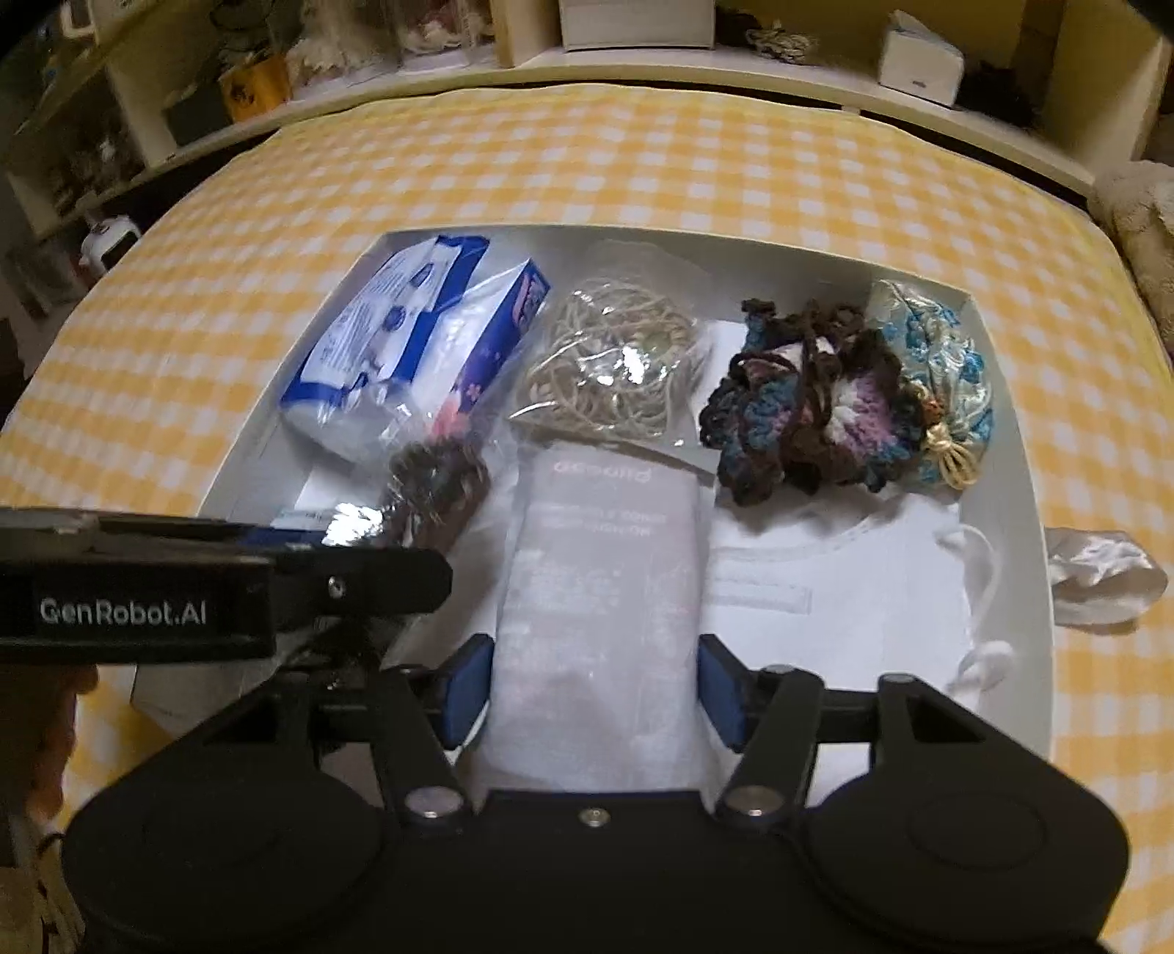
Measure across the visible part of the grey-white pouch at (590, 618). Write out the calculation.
Physical size ≈ 5.1 cm
Edges: (499, 618), (700, 619)
Size in pixels = √((700 - 499)² + (619 - 618)²) = 201 px
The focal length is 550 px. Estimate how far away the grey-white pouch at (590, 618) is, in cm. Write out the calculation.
Depth = focal length × physical size / size in pixels = 550 × 5.1 / 201 = 14.0 cm
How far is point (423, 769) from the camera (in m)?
0.061
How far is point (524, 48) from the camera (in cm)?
44.0
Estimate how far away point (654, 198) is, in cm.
32.7
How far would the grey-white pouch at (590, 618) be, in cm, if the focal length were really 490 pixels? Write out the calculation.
Depth = focal length × physical size / size in pixels = 490 × 5.1 / 201 = 12.4 cm
